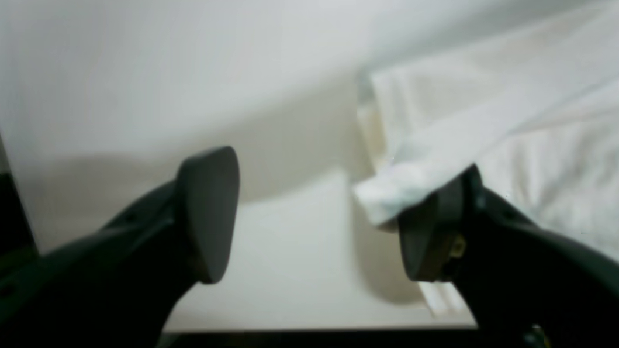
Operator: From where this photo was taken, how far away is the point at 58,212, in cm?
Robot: 26.9 centimetres
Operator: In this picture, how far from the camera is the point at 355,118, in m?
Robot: 0.192 metres
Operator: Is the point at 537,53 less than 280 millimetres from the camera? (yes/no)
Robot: Yes
